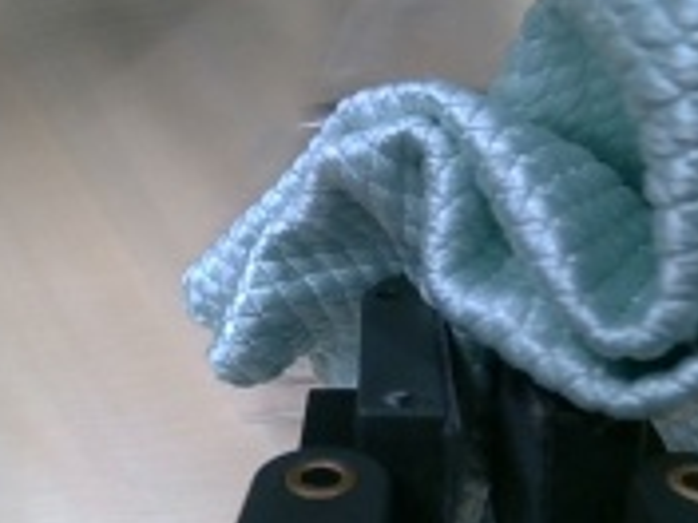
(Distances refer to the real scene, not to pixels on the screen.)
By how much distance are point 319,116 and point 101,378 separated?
0.081 metres

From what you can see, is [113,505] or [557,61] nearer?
[557,61]

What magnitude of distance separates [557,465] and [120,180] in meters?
0.161

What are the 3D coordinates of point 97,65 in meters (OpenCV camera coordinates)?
(-0.070, -0.054, 0.242)

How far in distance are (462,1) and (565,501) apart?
0.180 meters

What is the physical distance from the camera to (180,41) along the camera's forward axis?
24.2cm

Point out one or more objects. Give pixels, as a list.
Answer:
- cloth [648, 176]

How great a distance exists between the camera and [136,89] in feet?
0.761

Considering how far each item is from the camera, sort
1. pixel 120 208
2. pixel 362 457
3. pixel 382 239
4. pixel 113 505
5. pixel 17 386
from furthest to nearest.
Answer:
pixel 120 208 → pixel 17 386 → pixel 113 505 → pixel 382 239 → pixel 362 457

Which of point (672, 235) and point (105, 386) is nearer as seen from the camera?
point (672, 235)

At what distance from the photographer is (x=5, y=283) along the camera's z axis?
196mm

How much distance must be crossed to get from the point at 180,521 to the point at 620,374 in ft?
0.329

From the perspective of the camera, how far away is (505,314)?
0.082m

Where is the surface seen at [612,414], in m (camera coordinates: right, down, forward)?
(0.023, 0.013, 0.073)

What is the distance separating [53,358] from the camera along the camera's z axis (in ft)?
0.591

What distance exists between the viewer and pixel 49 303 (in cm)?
19.0

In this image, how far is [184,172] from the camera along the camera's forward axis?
0.682 feet

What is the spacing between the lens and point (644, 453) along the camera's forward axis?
0.073 metres
